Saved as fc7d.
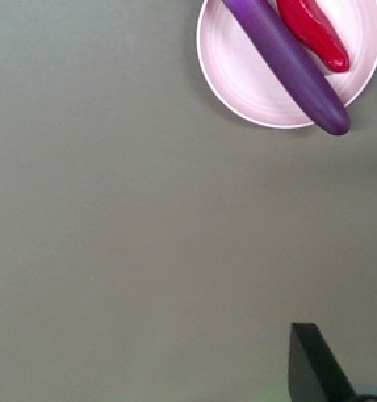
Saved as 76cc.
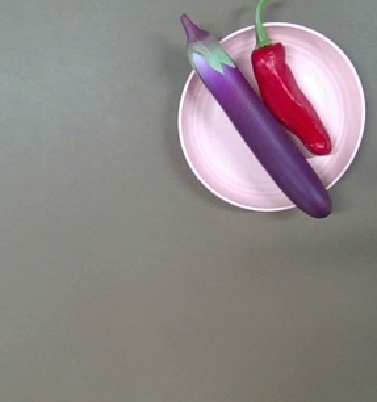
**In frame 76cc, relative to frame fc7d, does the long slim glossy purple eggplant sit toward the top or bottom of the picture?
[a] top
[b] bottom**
[b] bottom

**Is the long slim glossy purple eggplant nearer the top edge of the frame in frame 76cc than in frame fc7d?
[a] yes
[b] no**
[b] no

